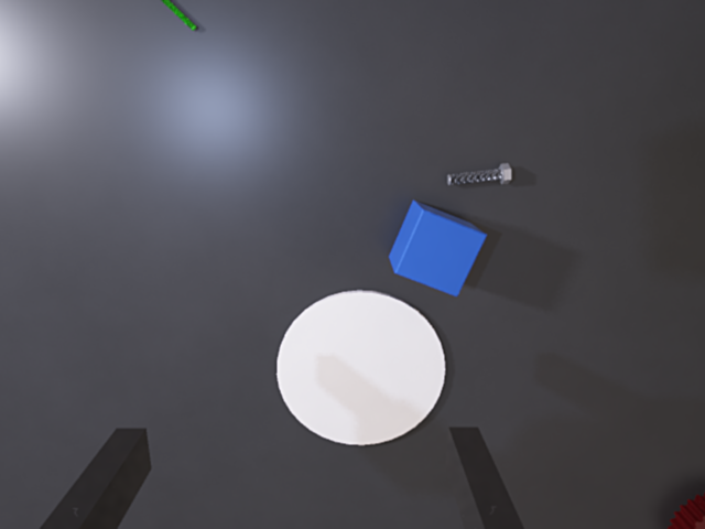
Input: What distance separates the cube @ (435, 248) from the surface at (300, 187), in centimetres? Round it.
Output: Roughly 8 centimetres in a straight line.
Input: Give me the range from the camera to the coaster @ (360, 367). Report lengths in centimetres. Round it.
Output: 28 centimetres or so.
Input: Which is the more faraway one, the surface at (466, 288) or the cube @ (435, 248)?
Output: Looks like the surface at (466, 288).
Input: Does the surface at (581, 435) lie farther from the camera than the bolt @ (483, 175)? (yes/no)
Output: Yes.
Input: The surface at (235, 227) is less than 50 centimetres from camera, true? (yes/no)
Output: Yes.
